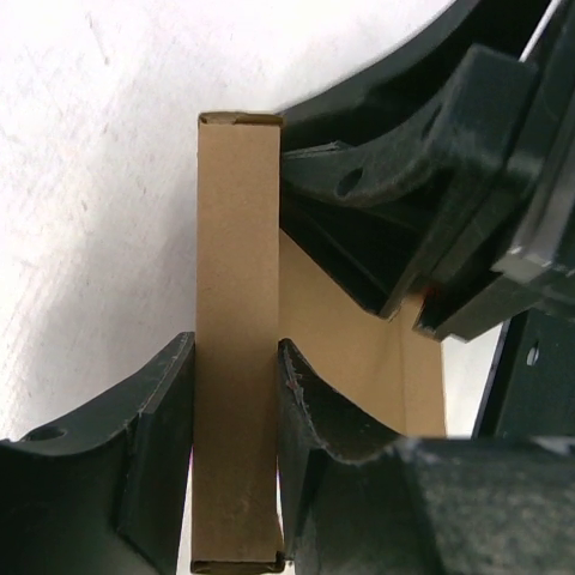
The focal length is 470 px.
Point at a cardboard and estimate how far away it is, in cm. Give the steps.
Position in the image: (236, 530)
Edges: (197, 342), (277, 342)
Apparent span = 277 - 197 = 80 px
Actual span ≈ 2.3 cm
Distance = focal length × actual span / apparent span = 470 × 2.3 / 80 = 13.5 cm
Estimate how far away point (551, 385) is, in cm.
33.1
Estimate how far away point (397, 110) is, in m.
0.138
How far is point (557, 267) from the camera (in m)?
0.075
